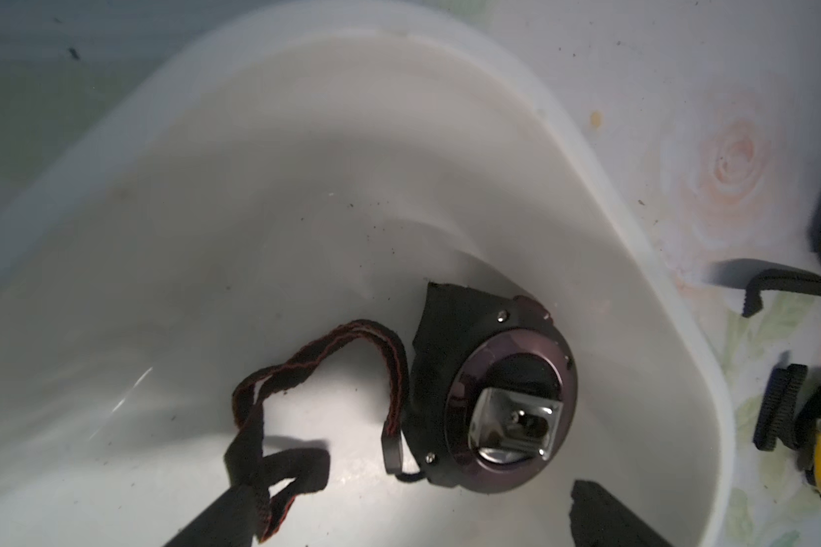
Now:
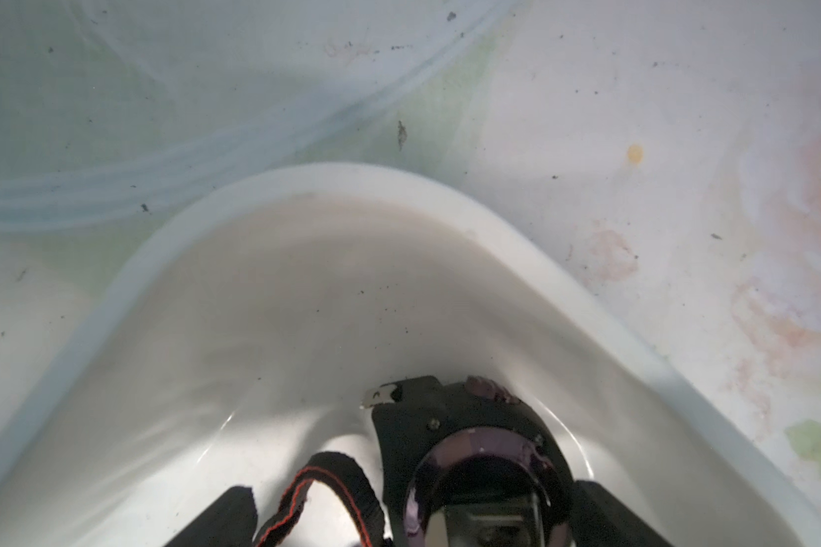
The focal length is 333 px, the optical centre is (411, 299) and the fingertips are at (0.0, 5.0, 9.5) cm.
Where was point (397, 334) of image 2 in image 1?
[381, 255]
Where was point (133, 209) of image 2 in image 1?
[59, 53]
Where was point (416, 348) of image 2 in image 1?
[401, 268]
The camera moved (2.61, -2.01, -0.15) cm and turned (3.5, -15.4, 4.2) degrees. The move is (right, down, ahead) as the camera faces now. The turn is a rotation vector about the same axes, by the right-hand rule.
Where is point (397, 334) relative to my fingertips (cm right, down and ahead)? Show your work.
Same point in image 1: (381, 255)
Lens distortion: small
With the camera's turn undone = (381, 255) rotated by (-3.5, 15.4, -4.2) degrees = (469, 274)
Shift in x = 469 - 397 = 72 px
Pixels from centre = 469 - 411 = 58 px
Depth = (focal length × move right - pixels from centre × move ahead) / shift = (333 × 2.61 - 58 × (-0.15)) / 72 = (869.13 - (-8.7)) / 72 = 877.83 / 72 = 12.2 cm
Right of the camera = (x - centre x) × depth / focal length = (397 - 411) × 12.2 / 333 = -0.5 cm
Down from the camera = (y - centre y) × depth / focal length = (334 - 299) × 12.2 / 333 = 1.3 cm
Offset = (right, down, depth) - fingertips = (-0.5, 1.3, 12.2) - (0.0, 5.0, 9.5) = (-0.5, -3.7, 2.7) cm
Between the fingers? no
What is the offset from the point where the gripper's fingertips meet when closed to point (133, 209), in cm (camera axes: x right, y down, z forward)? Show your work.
Same point in image 1: (59, 53)
Lens distortion: small
With the camera's turn undone = (59, 53) rotated by (-3.5, 15.4, -4.2) degrees = (206, 144)
Shift in x = 206 - 133 = 73 px
Pixels from centre = 206 - 411 = -205 px
Depth = (focal length × move right - pixels from centre × move ahead) / shift = (333 × 2.61 - (-205) × (-0.15)) / 73 = (869.13 - 30.75) / 73 = 838.38 / 73 = 11.5 cm
Right of the camera = (x - centre x) × depth / focal length = (133 - 411) × 11.5 / 333 = -9.6 cm
Down from the camera = (y - centre y) × depth / focal length = (209 - 299) × 11.5 / 333 = -3.1 cm
Offset = (right, down, depth) - fingertips = (-9.6, -3.1, 11.5) - (0.0, 5.0, 9.5) = (-9.6, -8.1, 2.0) cm
Between the fingers? no
